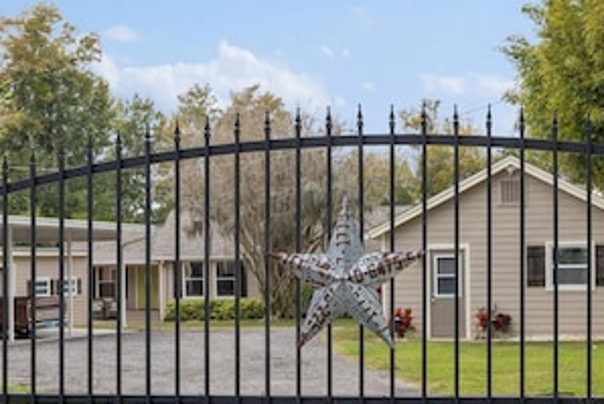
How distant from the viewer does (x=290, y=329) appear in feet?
84.0

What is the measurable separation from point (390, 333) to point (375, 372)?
9673mm

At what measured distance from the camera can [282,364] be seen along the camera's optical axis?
53.4ft

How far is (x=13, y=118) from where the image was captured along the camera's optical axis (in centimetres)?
3931

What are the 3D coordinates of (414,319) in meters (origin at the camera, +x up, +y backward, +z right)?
(-2.45, -23.19, 2.35)

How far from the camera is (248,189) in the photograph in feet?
92.2

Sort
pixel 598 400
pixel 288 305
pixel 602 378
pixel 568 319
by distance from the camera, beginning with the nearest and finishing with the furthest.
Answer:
pixel 598 400
pixel 602 378
pixel 568 319
pixel 288 305

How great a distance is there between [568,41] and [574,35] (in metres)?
0.22

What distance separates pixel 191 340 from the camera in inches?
880

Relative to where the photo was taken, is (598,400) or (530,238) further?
(530,238)

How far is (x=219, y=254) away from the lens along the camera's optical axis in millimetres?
31418

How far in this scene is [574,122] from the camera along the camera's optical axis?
1140 inches

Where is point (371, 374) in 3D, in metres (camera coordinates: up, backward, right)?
(-2.29, -14.74, 0.93)

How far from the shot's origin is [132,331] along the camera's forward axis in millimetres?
25966

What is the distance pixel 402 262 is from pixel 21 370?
12231 mm

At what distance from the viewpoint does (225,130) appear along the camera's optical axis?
107ft

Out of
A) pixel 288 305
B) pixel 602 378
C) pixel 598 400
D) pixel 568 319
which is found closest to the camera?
pixel 598 400

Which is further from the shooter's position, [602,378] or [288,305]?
[288,305]

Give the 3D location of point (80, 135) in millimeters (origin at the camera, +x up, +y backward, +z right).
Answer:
(2509, -43302, -8417)

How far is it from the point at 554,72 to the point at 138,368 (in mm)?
17186

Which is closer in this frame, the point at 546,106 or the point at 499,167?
the point at 499,167

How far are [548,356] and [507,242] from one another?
4704 mm

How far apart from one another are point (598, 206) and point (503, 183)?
1.83 m
